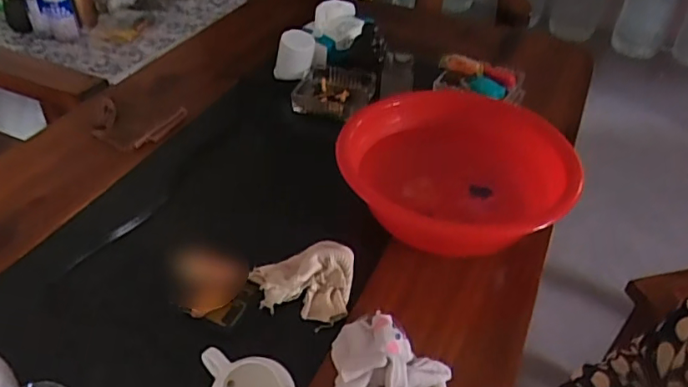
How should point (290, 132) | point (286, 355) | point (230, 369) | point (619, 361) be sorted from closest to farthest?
1. point (619, 361)
2. point (230, 369)
3. point (286, 355)
4. point (290, 132)

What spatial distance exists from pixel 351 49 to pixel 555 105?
0.381 metres

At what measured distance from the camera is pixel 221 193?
87.1 centimetres

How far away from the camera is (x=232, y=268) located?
0.684 meters

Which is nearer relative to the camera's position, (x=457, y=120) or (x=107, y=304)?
(x=107, y=304)

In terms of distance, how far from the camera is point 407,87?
40.42 inches

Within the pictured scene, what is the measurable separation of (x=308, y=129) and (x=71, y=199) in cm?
38.3

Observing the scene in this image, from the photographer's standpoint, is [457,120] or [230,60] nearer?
[457,120]

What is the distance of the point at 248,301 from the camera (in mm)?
646

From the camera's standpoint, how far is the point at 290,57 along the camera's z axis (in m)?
0.999

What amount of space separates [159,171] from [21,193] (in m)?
0.181

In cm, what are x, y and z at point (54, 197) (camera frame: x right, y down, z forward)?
(-39.9, 0.5, 77.5)

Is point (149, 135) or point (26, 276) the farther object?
point (149, 135)

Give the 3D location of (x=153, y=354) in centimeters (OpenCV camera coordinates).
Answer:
(-20.2, 17.1, 59.5)

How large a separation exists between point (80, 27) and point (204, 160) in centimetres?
83.0

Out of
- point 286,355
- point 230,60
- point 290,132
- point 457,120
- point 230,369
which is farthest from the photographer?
point 230,60

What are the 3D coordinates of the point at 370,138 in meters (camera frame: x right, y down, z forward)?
(0.037, -0.078, 0.794)

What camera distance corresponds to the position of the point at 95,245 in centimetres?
71.2

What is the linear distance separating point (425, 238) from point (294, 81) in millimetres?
484

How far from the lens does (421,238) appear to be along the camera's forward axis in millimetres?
674

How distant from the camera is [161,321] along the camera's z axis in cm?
62.5

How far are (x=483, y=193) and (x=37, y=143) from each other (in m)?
0.639

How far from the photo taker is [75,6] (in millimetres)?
1425
